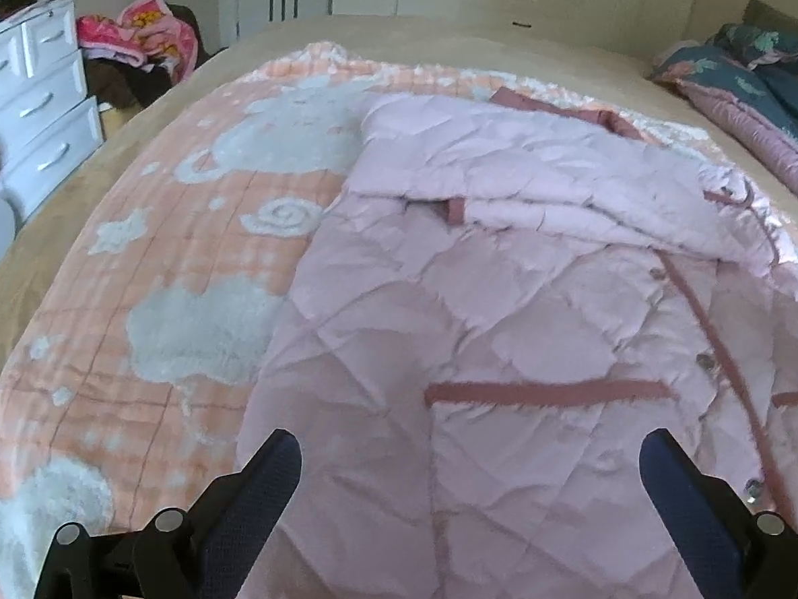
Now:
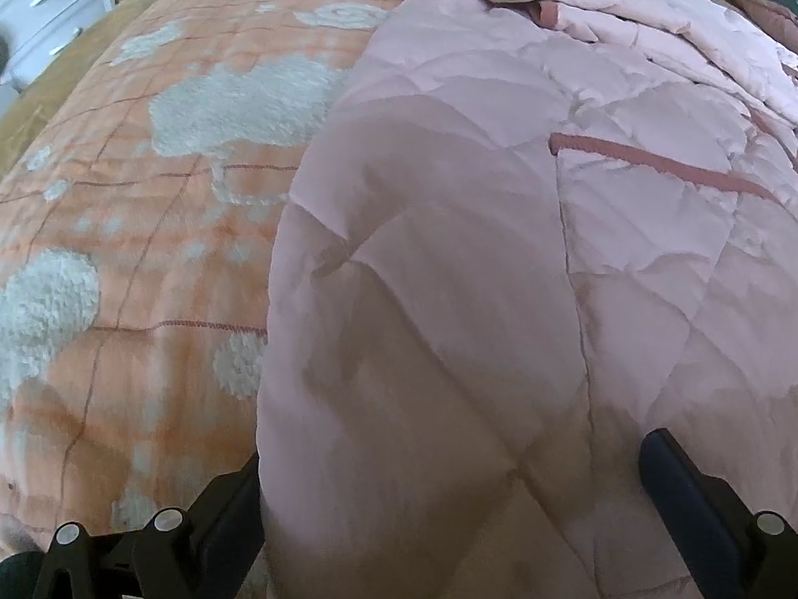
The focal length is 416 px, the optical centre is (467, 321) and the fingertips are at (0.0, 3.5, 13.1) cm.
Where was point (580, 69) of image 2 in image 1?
[472, 288]
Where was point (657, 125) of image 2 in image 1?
[536, 342]
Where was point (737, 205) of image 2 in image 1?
[600, 418]
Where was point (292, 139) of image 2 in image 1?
[239, 377]
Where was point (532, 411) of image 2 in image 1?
out of view
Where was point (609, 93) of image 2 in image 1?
[495, 313]
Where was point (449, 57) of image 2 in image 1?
[352, 306]
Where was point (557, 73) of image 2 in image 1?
[449, 300]
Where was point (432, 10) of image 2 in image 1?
[349, 230]
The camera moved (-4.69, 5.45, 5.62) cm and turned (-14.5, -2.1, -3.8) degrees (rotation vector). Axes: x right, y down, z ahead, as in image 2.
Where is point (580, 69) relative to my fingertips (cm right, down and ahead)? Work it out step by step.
Same point in image 1: (472, 288)
Lens distortion: too large to triangulate
Depth by eye ≈ 19.8 cm
Right of the camera ≈ 6.5 cm
Down from the camera ≈ -14.3 cm
Offset = (right, down, depth) − fingertips = (6.5, -14.3, 19.8) − (0.0, 3.5, 13.1) = (6.5, -17.8, 6.7) cm
If I closed now, would that point be between the fingertips? no
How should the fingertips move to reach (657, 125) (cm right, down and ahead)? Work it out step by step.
Same point in image 1: (536, 342)
Lens distortion: too large to triangulate
Depth by eye ≈ 18.2 cm
Right of the camera ≈ 9.9 cm
Down from the camera ≈ -10.2 cm
Offset = (right, down, depth) − fingertips = (9.9, -10.2, 18.2) − (0.0, 3.5, 13.1) = (9.9, -13.7, 5.1) cm
If I closed now, would that point be between the fingertips? no
